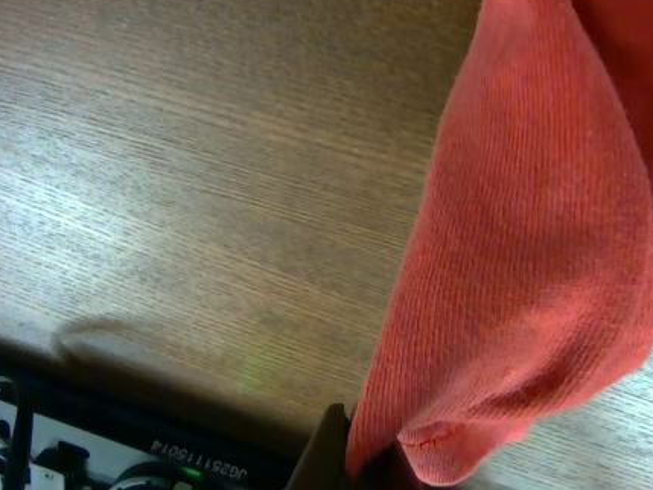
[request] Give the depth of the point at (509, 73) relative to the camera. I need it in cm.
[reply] 13.6 cm.
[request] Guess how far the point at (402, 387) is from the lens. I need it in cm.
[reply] 9.0 cm.
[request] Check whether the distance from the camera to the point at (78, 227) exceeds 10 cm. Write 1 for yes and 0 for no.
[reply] 1
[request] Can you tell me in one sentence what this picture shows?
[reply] A piece of red ribbed fabric hangs or lies over a brown wood-grain surface, with part of a black and silver device at the bottom left.
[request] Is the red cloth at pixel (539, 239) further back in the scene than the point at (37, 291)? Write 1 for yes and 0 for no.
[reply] 0
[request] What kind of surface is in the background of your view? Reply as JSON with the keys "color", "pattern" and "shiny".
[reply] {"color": "brown", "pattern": "wood grain", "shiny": true}
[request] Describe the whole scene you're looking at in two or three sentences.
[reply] A red, finely ribbed cloth fills much of the right side of my view, bunched together near the bottom where it meets something dark. Behind it is a brown wood-grain surface with a bright sheen on the left. In the bottom left corner there is part of a black and silver device with white lettering, a small green light and a dark cable.
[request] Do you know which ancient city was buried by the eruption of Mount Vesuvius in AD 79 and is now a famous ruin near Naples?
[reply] That was Pompeii.
